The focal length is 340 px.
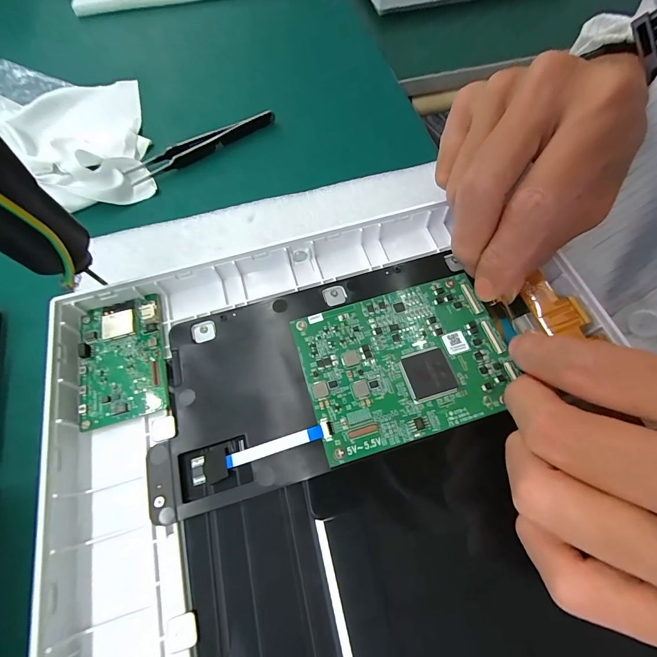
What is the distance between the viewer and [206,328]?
0.571ft

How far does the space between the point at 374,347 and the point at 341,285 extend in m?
0.041

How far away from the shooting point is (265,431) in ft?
0.488

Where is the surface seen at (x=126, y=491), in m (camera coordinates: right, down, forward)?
(-0.089, 0.072, 0.149)

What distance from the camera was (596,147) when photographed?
4.82 inches

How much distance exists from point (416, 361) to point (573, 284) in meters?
0.091

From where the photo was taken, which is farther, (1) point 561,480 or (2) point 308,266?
(2) point 308,266

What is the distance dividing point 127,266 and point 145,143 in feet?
0.376

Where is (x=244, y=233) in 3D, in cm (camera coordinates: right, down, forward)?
(-5.1, -5.8, 20.8)

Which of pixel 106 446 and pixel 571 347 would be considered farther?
pixel 106 446

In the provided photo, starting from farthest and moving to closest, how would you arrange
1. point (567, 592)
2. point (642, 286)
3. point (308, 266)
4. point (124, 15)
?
point (124, 15) → point (642, 286) → point (308, 266) → point (567, 592)

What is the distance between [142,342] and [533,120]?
0.646 ft

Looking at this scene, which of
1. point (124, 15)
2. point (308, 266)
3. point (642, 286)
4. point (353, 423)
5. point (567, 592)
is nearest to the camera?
point (567, 592)

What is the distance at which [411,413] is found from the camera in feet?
0.482

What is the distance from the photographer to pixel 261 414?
0.153 metres

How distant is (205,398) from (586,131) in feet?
0.608

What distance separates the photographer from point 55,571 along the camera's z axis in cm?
12.5

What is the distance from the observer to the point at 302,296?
0.586 feet

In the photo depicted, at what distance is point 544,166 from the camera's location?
0.420 feet

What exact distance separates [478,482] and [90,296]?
0.704 ft

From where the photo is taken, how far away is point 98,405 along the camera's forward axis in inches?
6.19

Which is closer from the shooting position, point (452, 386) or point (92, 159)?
point (452, 386)

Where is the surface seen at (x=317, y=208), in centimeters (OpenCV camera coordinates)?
(-0.7, -7.5, 21.3)
